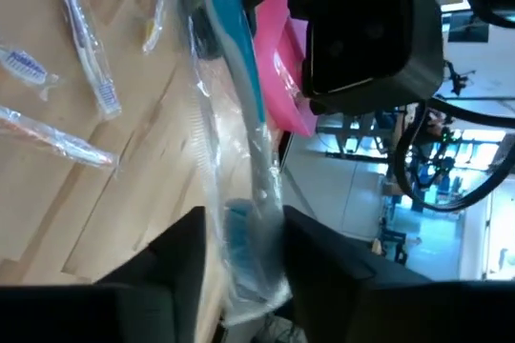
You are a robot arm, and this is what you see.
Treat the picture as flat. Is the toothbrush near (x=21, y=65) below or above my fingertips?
In the picture, the toothbrush near (x=21, y=65) is above the fingertips.
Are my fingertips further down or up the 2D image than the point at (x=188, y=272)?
In the 2D image, the fingertips appear further up.
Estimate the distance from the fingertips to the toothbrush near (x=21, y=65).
The distance from the fingertips to the toothbrush near (x=21, y=65) is 21.9 cm.
